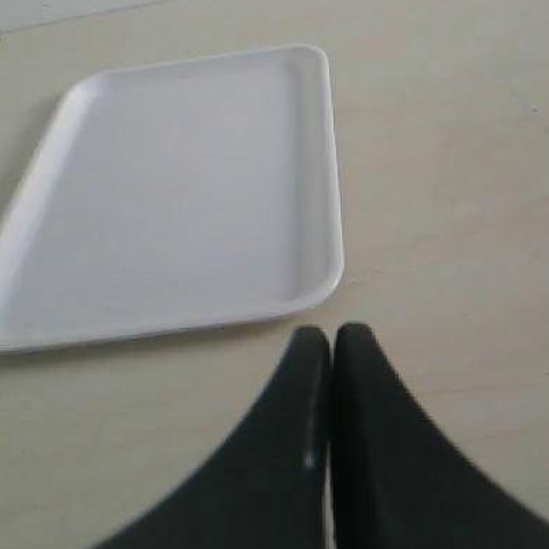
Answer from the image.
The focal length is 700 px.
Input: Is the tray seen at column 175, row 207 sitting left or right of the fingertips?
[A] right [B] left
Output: [B]
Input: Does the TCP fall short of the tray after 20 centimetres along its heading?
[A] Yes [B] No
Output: [A]
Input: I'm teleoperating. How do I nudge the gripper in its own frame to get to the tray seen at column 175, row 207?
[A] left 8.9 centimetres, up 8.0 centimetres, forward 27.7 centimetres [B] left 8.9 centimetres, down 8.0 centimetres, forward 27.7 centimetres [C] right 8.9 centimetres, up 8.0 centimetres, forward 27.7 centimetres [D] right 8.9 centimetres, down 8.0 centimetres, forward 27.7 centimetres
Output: [B]
